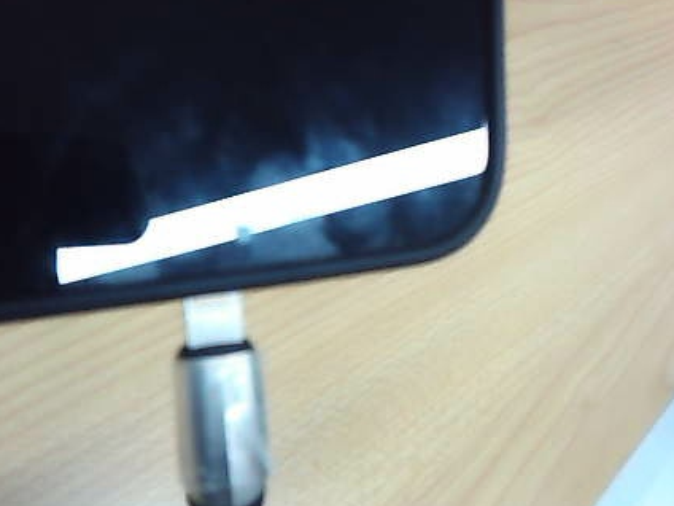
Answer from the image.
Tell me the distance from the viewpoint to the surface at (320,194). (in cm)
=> Approx. 8.1 cm.
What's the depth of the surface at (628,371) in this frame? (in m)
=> Approx. 0.303 m.
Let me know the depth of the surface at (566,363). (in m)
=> Approx. 0.275 m.
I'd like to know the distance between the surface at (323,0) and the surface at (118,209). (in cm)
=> Approx. 3.2 cm.
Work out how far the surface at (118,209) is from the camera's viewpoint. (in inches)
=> Approx. 2.8 in.
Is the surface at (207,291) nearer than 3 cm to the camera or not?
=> No.
